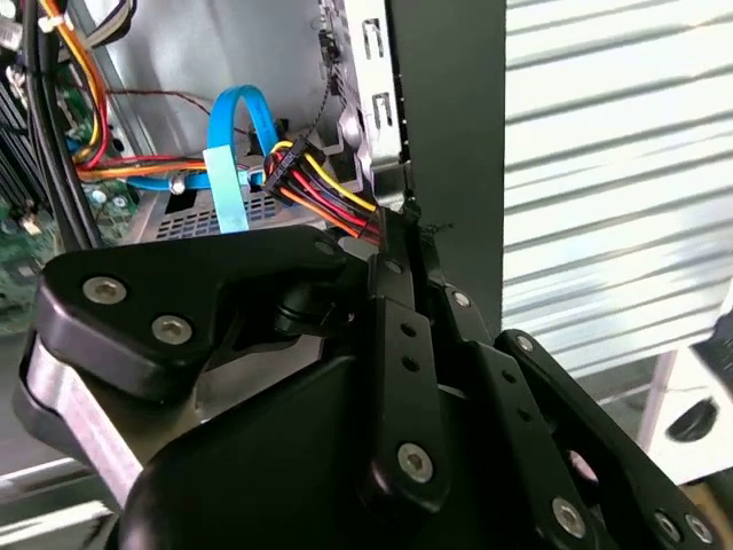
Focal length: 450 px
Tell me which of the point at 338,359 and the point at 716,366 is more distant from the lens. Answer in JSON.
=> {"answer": "point at 716,366"}
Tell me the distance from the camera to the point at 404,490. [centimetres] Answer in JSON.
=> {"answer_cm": 5.9}
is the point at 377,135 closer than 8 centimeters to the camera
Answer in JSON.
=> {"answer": false}
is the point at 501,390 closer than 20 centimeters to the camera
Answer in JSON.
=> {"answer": true}
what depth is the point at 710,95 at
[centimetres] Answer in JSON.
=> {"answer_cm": 36.8}
